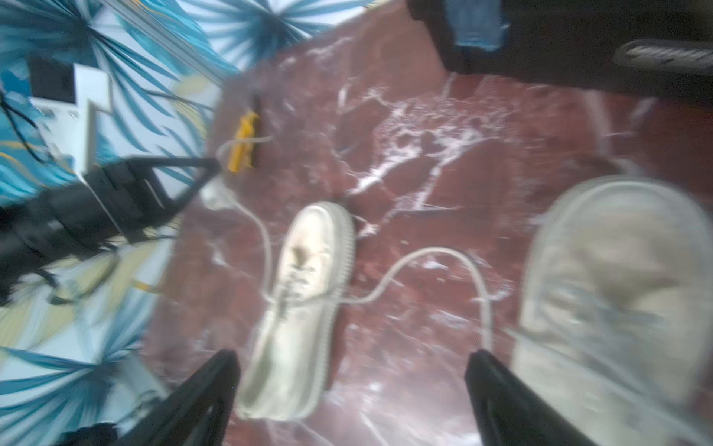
viewer distance to the point at column 643, row 132 = 21 centimeters
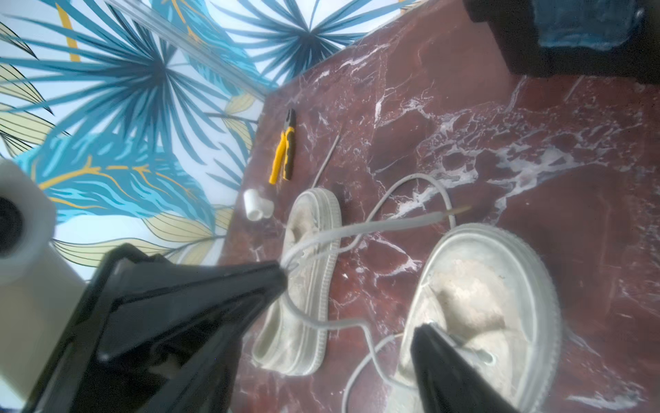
viewer distance to the point at column 393, row 284 = 28 centimeters
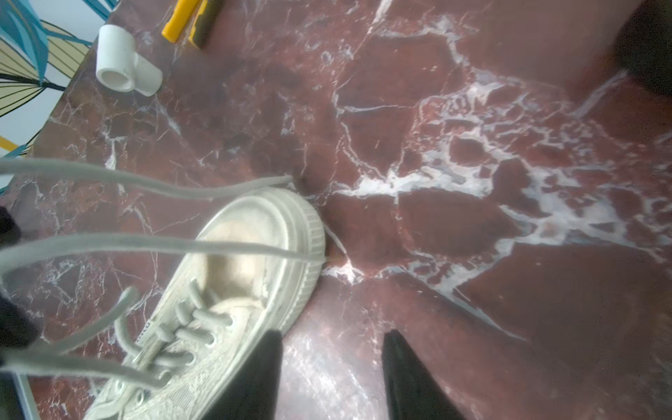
viewer distance to the point at column 301, row 167 = 22 centimeters
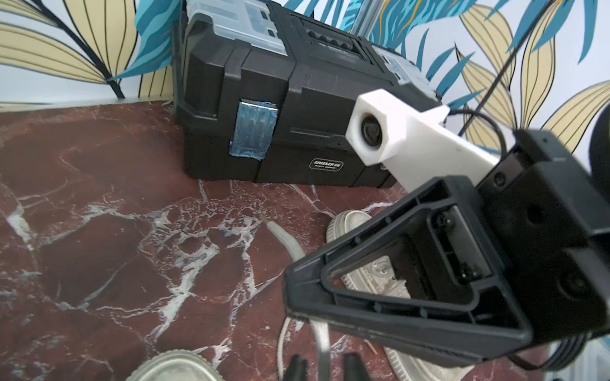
viewer distance to the point at column 363, row 370 = 8 centimeters
